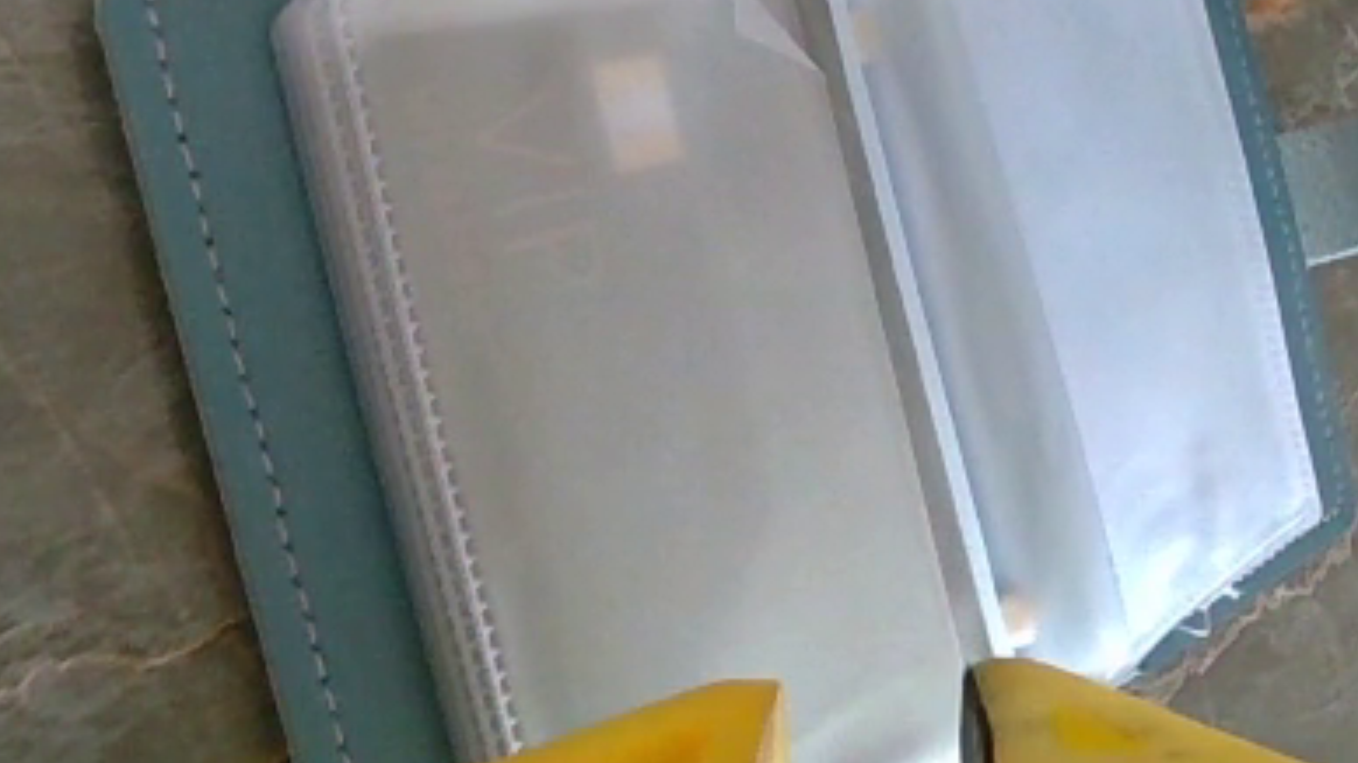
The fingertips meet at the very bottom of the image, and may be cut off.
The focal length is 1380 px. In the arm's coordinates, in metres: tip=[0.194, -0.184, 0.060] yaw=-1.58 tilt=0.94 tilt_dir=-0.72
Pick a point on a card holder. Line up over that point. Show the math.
Card holder: pixel (736, 400)
Spot straight below the gripper: (591, 686)
Gap right in the image ≈ 0.015 m
Gap up in the image ≈ 0.026 m
Image right, in the arm's axes = (cos(yaw), sin(yaw)) = (cos(-1.58), sin(-1.58)) = (-0.009, -1.000)
Image up, in the arm's axes = (-sin(yaw), cos(yaw)) = (1.000, -0.009)
Move = gap right · image right + gap up · image up = 0.015 · (-0.009, -1.000) + 0.026 · (1.000, -0.009) = (0.026, -0.015) m
Goal = tip + move = (0.194, -0.184) + (0.026, -0.015) = (0.220, -0.199) m
Length of the move = √(0.026² + (-0.015)²) = 0.030 m
Lined up before the move (within 0.02 m)? 0.030 ≥ 0.02, so no
